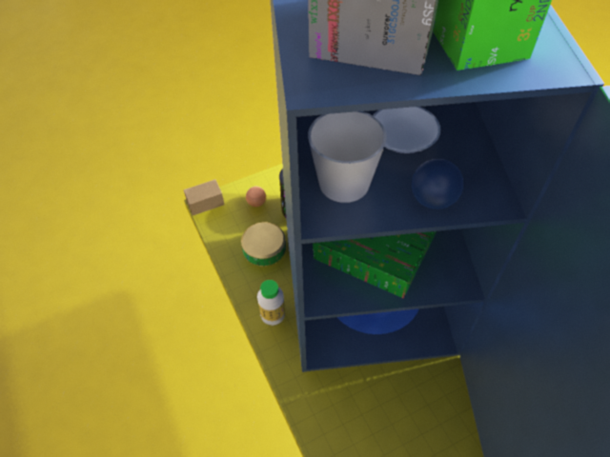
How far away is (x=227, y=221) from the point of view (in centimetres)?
110.2

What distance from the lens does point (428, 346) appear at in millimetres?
922

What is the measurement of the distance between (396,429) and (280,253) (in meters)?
0.375

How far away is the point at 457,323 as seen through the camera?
2.940ft

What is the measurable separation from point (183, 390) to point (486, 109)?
150.1 cm

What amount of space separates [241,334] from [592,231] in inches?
63.29

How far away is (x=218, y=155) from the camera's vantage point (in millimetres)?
2513

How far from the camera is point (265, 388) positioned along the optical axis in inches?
72.62

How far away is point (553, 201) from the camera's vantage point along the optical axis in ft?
1.822

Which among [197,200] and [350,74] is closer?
[350,74]

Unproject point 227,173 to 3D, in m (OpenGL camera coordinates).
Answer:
(-0.352, 0.249, -2.443)

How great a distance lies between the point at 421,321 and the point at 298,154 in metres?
0.431

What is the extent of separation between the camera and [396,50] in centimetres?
46.0

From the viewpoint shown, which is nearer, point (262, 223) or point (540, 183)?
point (540, 183)

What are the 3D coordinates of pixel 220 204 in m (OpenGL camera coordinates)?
(-0.175, 0.051, -1.120)

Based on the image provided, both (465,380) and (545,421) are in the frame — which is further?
(465,380)

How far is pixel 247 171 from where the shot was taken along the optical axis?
2448mm
